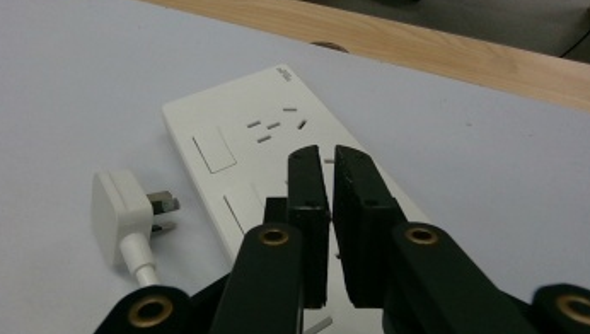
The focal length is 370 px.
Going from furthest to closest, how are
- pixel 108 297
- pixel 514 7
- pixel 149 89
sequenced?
1. pixel 514 7
2. pixel 149 89
3. pixel 108 297

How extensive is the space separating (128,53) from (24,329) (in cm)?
20.3

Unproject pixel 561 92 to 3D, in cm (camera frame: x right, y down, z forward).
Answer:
(21.4, -6.0, 29.3)

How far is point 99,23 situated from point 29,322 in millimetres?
250

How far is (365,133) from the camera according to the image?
23.6cm

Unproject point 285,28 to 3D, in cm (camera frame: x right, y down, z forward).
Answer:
(-0.9, -13.3, 34.8)

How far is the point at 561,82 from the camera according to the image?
30.1cm

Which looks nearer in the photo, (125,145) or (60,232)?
(60,232)

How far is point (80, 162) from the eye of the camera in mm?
220

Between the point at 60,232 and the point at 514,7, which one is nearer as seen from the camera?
the point at 60,232

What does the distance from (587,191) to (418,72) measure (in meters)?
0.130

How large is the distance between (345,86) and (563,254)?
0.531 ft

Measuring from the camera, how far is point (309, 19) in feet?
1.177

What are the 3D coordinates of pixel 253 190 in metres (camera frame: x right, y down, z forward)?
(-0.020, 0.011, 0.178)

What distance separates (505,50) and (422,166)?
191 mm

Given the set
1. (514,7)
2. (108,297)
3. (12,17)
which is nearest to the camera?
(108,297)

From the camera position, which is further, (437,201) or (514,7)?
(514,7)

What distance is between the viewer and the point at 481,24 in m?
1.485

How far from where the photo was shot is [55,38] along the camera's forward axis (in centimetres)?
30.1

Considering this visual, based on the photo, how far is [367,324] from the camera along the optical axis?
14.2cm

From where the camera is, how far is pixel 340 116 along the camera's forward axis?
0.802 ft

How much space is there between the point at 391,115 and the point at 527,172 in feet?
0.286

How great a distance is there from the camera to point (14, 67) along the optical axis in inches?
10.87
